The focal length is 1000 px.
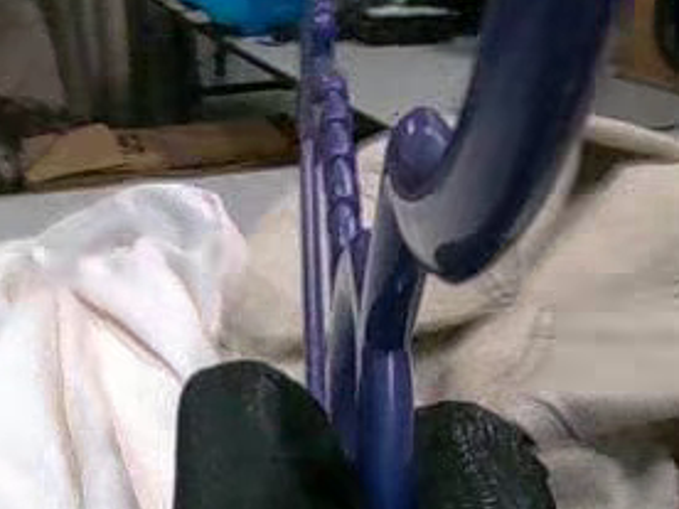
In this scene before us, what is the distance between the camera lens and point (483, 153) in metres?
0.058

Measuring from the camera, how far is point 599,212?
1.453ft

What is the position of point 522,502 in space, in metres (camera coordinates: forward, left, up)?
(0.074, -0.014, -0.019)

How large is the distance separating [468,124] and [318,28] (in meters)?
0.149

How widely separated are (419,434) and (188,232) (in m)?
0.313

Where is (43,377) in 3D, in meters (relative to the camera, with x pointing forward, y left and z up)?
(0.282, 0.086, -0.036)

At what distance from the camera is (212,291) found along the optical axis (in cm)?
35.0

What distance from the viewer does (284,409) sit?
0.271 feet

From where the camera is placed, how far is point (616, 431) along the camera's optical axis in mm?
310

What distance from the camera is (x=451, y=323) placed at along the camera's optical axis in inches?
15.14

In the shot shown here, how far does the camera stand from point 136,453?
10.41 inches

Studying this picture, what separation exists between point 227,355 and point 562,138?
10.77 inches

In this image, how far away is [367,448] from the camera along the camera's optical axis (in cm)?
8.0

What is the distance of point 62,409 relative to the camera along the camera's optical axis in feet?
0.894

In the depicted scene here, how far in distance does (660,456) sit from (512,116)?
299mm

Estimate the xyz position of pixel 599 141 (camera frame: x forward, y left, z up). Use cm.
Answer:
(48.1, -12.1, 5.2)
